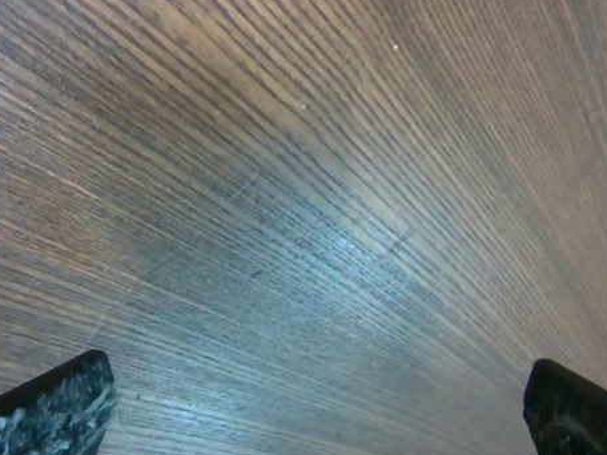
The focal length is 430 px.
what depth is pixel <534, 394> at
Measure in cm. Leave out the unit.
9.0
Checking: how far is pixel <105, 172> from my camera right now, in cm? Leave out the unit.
10.4
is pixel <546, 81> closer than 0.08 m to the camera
No
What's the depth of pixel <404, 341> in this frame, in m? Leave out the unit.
0.185
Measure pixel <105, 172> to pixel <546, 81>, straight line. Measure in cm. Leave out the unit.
15.4
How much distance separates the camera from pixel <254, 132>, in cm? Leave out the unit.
11.6
